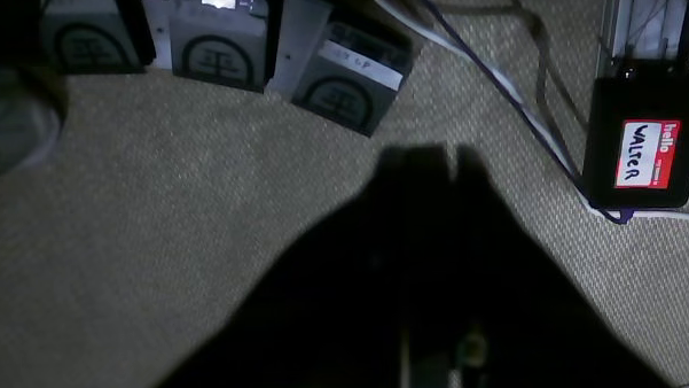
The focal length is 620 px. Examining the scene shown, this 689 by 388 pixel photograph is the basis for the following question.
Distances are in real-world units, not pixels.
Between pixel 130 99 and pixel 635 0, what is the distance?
48.2 centimetres

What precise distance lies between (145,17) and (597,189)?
453mm

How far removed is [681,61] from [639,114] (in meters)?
0.06

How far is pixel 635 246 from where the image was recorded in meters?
0.70

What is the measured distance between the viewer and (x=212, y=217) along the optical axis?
0.72m

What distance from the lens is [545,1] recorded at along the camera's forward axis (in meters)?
0.55

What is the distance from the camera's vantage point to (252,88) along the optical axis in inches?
23.37

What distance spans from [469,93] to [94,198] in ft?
1.40

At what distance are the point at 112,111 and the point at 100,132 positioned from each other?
0.101ft

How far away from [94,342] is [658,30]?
2.539 ft

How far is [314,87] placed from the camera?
1.964ft

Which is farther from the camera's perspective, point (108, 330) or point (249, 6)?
point (108, 330)

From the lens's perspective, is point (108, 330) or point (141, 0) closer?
point (141, 0)

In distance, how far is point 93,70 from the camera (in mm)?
612

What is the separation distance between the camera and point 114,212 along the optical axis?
734mm

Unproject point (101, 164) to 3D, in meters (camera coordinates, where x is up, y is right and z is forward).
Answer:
(0.031, -0.254, 0.699)

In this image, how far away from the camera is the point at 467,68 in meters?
0.60

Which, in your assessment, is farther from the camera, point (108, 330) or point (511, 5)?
point (108, 330)

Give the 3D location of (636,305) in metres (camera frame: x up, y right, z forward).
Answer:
(-0.143, 0.373, 0.755)

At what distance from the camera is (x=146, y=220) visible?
0.73 metres

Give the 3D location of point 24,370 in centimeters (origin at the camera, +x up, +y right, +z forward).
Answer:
(-24.6, -44.1, 92.9)
